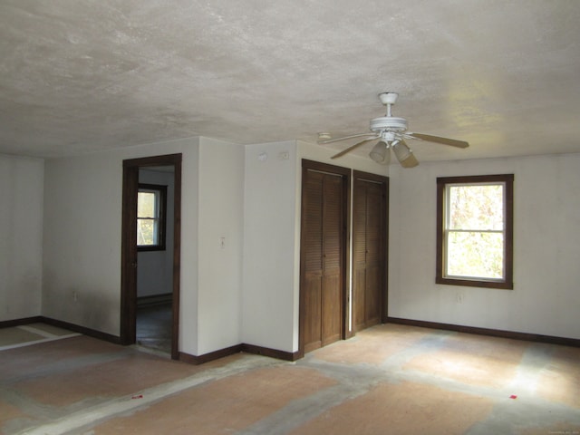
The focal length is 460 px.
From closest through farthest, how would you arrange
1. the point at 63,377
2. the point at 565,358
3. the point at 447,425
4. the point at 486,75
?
the point at 486,75, the point at 447,425, the point at 63,377, the point at 565,358

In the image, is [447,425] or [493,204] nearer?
[447,425]

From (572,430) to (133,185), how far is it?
485 cm

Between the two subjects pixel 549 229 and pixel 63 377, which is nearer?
pixel 63 377

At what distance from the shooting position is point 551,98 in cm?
321

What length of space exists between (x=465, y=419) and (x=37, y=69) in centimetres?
376

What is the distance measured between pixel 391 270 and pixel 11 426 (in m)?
5.00

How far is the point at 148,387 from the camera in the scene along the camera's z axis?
13.2 ft

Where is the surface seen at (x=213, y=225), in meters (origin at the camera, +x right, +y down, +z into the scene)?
(-0.81, 0.08, 4.88)

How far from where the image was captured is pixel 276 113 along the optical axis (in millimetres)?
3697

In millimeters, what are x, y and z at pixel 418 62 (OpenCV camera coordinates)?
(697, -845, 2508)

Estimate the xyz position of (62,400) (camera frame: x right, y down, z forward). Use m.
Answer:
(-1.84, 1.48, 3.73)

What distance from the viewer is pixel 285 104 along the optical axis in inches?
134

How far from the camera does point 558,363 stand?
16.0 ft

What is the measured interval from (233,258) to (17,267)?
134 inches

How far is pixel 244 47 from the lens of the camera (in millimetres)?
2332

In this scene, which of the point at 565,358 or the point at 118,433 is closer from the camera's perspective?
the point at 118,433

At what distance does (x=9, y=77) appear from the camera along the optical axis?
2873 mm

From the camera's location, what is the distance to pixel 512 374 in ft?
14.8

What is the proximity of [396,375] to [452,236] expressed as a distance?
2613 millimetres

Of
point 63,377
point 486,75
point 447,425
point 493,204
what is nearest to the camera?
point 486,75

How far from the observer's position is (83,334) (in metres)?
5.89

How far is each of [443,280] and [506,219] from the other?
3.77ft
